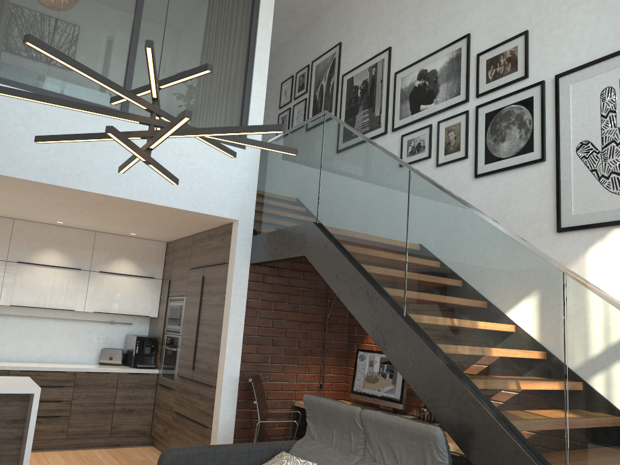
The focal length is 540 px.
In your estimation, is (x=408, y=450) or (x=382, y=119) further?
(x=382, y=119)

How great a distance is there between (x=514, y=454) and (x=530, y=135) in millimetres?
2503

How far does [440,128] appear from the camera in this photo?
4932 mm

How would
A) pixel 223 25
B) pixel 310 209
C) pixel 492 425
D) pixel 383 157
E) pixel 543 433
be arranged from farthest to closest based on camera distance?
pixel 223 25 → pixel 310 209 → pixel 383 157 → pixel 492 425 → pixel 543 433

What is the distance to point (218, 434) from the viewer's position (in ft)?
15.5

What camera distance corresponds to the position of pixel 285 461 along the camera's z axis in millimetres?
3322

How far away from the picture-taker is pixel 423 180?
3343mm

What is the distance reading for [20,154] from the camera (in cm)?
413

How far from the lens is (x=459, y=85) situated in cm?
481

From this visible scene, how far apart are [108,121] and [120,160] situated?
34 cm

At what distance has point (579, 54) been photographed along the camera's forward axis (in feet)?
12.7

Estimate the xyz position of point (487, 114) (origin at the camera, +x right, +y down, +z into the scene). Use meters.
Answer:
(1.48, -0.99, 4.49)

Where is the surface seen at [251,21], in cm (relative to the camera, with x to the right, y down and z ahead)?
(-60, -215, 547)

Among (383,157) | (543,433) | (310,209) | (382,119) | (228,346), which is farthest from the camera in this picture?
(382,119)

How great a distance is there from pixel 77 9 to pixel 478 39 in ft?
11.4

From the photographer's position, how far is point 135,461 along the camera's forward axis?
5422 mm

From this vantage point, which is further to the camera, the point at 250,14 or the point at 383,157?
the point at 250,14

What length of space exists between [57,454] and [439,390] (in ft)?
14.4

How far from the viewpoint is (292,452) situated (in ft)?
11.8

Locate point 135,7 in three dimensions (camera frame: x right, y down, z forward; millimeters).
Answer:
(-1562, -2019, 4819)

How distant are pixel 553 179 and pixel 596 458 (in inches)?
86.9

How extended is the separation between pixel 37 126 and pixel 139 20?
53.7 inches

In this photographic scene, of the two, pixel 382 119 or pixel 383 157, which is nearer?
pixel 383 157
